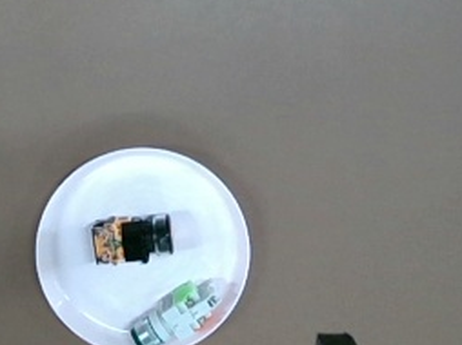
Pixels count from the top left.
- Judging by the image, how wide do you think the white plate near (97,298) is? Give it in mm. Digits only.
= 181
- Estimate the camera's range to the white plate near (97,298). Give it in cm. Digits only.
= 62.2
